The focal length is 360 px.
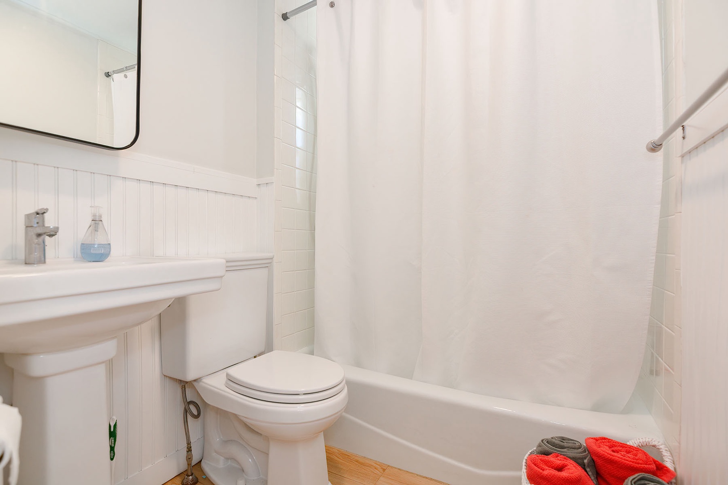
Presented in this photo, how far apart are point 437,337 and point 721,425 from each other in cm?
83

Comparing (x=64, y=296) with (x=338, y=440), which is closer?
(x=64, y=296)

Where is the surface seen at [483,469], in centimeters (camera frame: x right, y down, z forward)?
(40, 77, 121)

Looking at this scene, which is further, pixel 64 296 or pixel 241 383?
pixel 241 383

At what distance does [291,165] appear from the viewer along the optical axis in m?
1.72

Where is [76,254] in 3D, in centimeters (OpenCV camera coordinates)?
(-86, 4, 108)

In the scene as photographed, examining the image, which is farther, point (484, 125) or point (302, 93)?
point (302, 93)

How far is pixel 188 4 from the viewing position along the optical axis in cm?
142

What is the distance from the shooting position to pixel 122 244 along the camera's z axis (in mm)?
1184

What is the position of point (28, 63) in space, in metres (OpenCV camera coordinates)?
(-0.91, -0.49, 0.97)

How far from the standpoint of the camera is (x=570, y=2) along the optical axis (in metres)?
1.18

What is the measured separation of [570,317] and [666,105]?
74 centimetres

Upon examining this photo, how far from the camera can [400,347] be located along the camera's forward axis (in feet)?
5.03

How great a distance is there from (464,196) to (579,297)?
52 centimetres

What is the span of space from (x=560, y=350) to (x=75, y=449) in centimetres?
140

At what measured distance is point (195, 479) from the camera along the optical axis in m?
1.31

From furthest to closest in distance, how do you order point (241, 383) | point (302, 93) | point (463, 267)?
point (302, 93), point (463, 267), point (241, 383)

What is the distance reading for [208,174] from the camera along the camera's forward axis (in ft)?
4.78

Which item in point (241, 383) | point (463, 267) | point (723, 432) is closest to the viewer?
point (723, 432)

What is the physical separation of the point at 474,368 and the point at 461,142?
0.85m

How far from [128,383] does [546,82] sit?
1.73 m

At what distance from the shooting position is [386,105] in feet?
4.97

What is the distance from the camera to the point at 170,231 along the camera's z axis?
4.34 ft
